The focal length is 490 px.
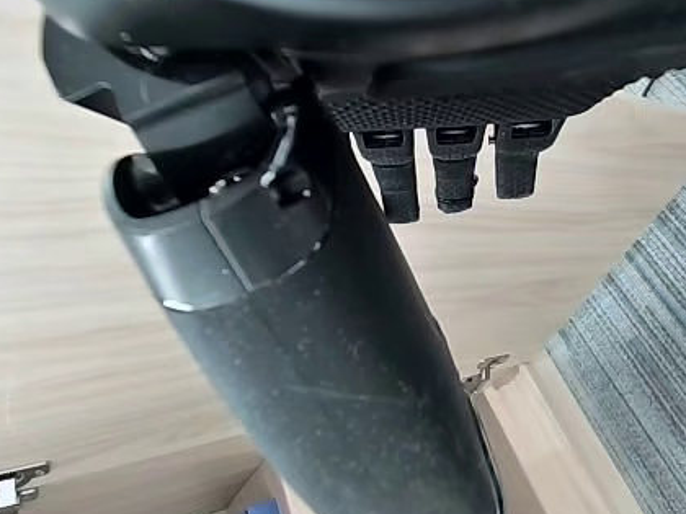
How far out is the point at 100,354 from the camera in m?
0.33

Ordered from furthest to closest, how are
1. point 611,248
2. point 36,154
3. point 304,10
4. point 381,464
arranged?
point 611,248
point 36,154
point 381,464
point 304,10

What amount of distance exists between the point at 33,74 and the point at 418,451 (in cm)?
20.7

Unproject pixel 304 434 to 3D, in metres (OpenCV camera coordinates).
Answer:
(-0.005, 0.024, 0.068)

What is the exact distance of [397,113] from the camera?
0.260 ft

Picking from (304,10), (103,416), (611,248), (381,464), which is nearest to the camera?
(304,10)

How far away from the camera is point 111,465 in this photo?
0.45m

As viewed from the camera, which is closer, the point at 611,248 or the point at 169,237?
the point at 169,237

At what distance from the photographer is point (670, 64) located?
0.06 meters

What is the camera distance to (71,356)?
0.32 metres

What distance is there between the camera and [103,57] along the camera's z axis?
6.0cm

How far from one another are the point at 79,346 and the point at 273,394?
0.973 ft

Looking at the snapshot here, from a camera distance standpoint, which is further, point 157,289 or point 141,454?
point 141,454

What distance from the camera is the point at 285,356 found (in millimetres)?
62

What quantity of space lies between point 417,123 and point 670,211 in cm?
64.5

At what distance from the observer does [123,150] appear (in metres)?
0.24

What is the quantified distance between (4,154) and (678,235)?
0.67 m

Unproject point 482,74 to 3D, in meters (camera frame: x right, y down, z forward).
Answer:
(0.017, -0.023, 0.060)

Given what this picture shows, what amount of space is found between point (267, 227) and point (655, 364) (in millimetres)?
714

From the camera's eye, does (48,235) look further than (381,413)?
Yes

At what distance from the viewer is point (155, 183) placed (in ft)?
0.21

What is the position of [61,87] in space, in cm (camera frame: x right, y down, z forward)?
(-3.4, -2.1, 6.4)

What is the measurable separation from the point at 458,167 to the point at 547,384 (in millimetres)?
632
